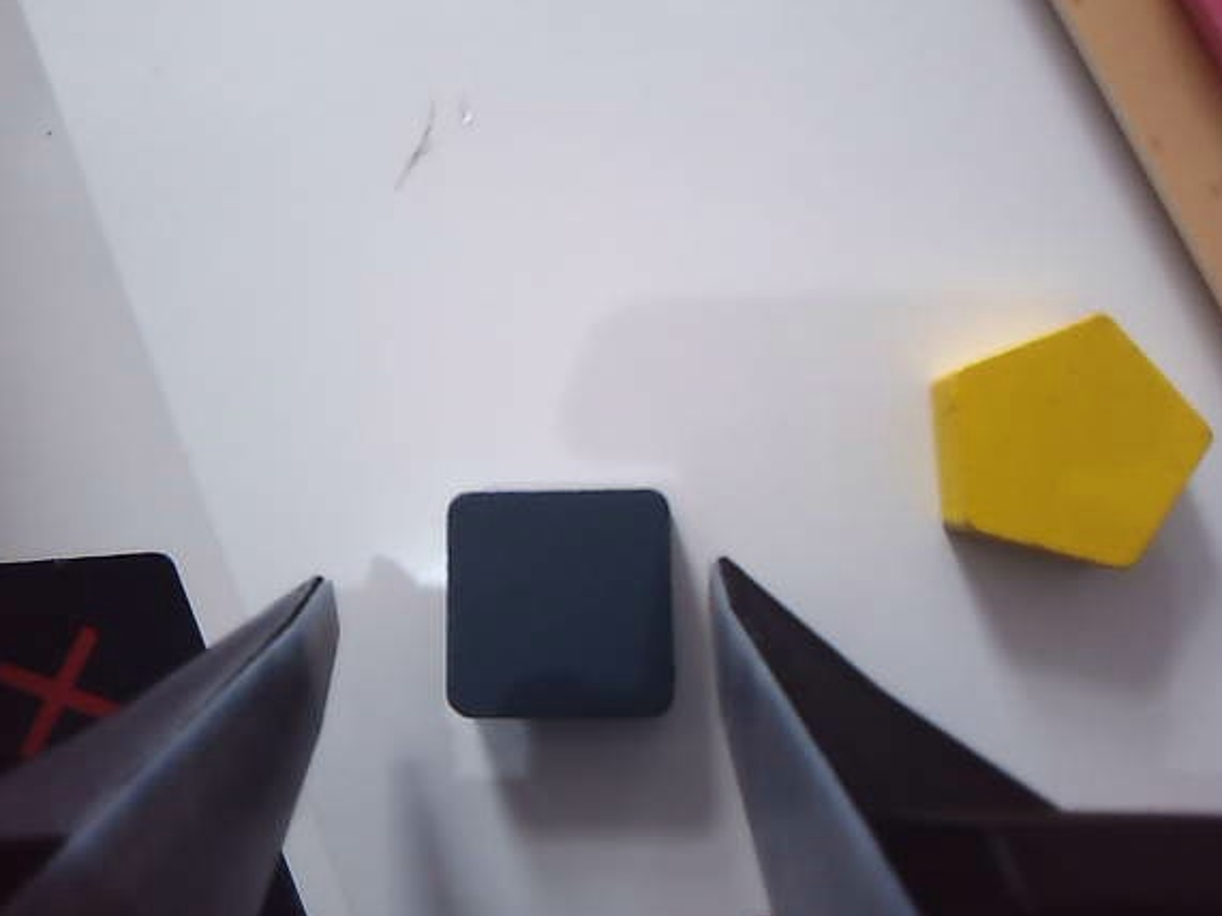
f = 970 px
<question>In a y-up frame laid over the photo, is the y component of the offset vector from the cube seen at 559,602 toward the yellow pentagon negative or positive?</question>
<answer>positive</answer>
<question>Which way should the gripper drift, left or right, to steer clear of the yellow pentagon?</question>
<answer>left</answer>
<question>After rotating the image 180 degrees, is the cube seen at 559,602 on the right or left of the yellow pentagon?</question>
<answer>right</answer>
